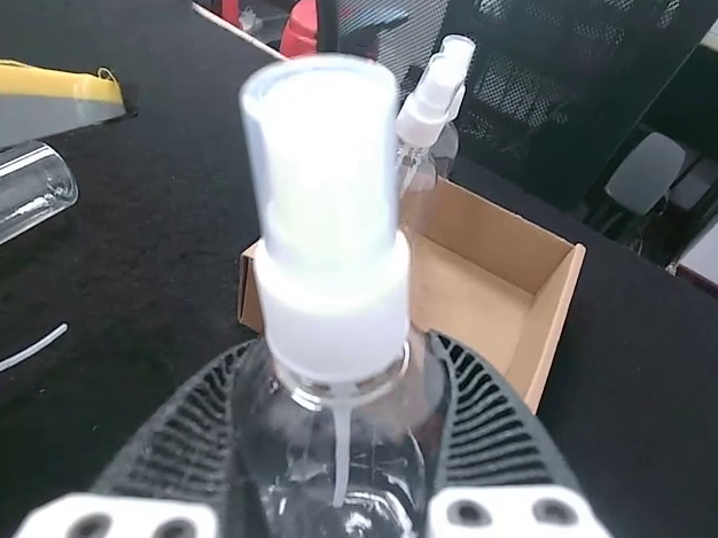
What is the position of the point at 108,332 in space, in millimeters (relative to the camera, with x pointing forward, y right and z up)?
(267, -129, -32)

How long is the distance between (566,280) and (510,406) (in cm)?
22.6

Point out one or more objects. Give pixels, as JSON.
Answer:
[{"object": "clear bottle", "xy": [336, 475]}]

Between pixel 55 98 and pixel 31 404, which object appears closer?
pixel 55 98

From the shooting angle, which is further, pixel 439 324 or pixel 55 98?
pixel 439 324

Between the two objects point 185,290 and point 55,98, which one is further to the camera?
point 185,290

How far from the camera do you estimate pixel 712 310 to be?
39.7cm

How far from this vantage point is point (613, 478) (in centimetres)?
27.5

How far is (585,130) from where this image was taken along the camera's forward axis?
623 mm

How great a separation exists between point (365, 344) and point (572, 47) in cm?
58.6

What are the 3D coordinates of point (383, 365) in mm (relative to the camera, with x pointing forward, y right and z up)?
(96, 4, -18)

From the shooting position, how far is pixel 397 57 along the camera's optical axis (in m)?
0.663

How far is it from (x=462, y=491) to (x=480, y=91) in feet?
2.080

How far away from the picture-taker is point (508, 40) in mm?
591

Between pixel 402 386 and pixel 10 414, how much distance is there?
211mm

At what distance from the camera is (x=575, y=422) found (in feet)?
0.964

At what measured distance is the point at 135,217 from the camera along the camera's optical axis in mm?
323

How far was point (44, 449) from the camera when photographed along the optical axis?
222mm
